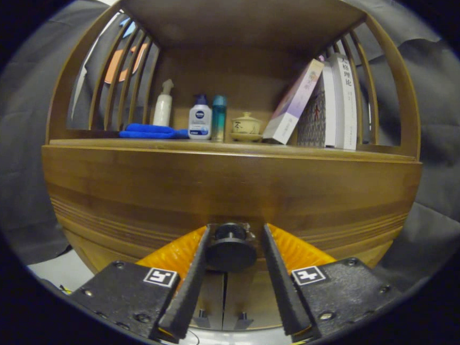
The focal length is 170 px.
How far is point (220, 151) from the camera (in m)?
0.130
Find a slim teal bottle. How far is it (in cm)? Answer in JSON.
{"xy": [219, 117], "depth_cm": 42.8}
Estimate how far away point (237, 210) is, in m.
0.133
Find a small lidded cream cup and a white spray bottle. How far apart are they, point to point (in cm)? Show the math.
Small lidded cream cup: at (245, 124), depth ≈ 38.2 cm
White spray bottle: at (163, 104), depth ≈ 40.0 cm
Difference in the image plane ≈ 22.7 cm
Depth difference = 40.0 − 38.2 = 1.8 cm
Total distance = √(difference in the image plane² + depth difference²) = √(22.7² + 1.8²) = 22.8 cm
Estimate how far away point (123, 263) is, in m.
0.058
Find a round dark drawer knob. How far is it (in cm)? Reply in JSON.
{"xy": [230, 252], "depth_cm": 10.2}
